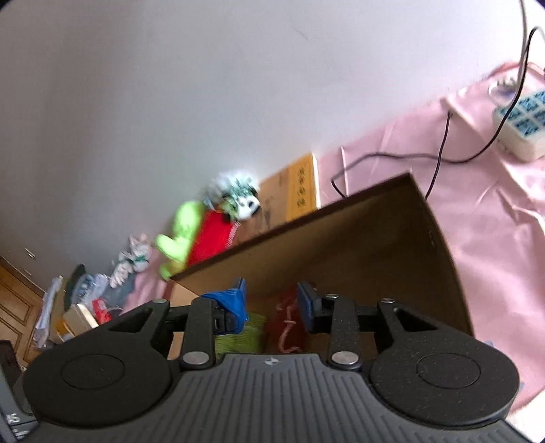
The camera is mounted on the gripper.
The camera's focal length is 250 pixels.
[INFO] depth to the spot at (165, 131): 46.3 centimeters
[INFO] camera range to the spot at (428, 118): 34.4 centimeters
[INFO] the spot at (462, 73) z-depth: 30.3 centimeters
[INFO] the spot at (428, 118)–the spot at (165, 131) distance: 49.6 centimeters
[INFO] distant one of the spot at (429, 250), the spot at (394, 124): The spot at (394, 124)
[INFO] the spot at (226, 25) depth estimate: 31.4 centimeters
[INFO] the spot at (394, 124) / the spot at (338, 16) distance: 21.2 centimeters
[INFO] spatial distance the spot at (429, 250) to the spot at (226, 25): 42.7 centimeters
